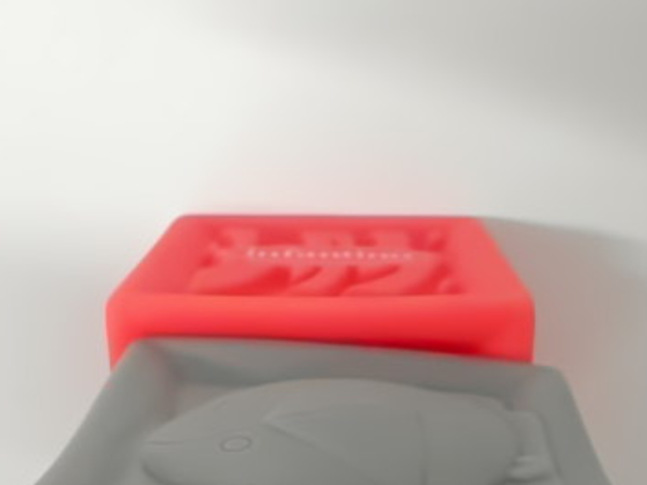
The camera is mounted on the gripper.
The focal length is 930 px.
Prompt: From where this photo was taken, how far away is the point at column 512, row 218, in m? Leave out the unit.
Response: 0.162

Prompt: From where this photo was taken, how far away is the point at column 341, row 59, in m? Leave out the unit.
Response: 0.158

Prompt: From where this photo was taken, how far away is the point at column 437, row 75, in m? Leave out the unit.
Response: 0.158

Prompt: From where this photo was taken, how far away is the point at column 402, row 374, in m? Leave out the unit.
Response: 0.101

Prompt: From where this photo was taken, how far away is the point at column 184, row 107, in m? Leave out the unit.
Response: 0.160

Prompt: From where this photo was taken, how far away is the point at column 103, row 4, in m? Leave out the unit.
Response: 0.157

